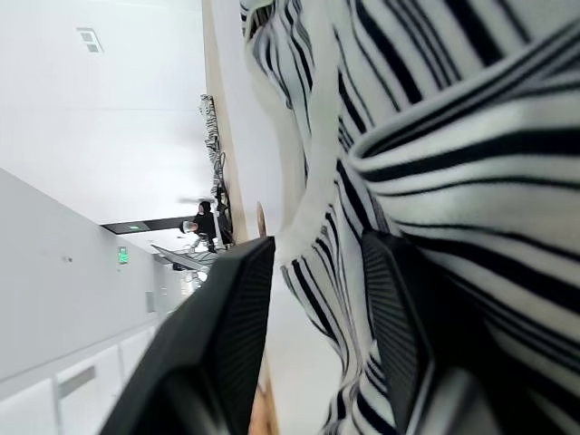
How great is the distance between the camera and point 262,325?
0.273 ft

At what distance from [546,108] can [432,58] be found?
0.029 meters

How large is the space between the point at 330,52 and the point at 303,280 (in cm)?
11.4

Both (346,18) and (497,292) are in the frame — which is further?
(346,18)

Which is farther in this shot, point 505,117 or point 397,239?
point 397,239

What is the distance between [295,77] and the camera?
0.144 meters

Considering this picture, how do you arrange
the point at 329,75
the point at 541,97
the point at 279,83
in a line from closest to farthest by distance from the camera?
the point at 541,97 < the point at 329,75 < the point at 279,83

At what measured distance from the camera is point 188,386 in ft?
0.179

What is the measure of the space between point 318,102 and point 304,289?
0.101 meters

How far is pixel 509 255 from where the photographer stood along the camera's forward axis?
61 mm

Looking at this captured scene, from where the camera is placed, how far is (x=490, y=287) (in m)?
0.065

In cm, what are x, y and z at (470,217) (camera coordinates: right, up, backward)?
(4.0, 0.3, -6.5)

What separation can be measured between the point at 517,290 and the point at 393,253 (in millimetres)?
27

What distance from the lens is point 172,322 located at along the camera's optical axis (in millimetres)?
61

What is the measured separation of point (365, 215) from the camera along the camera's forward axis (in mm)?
103

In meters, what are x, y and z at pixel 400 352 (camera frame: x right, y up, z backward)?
(0.023, -0.029, -0.065)

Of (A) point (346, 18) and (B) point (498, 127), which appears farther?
(A) point (346, 18)

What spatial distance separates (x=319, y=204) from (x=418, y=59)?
0.254ft

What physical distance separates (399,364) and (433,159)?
0.168ft

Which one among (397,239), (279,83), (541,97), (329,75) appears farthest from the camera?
(279,83)

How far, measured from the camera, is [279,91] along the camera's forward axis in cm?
16.7

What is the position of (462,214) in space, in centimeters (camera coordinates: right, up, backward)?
(3.9, 0.4, -6.7)

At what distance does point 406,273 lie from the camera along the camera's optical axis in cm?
6.8
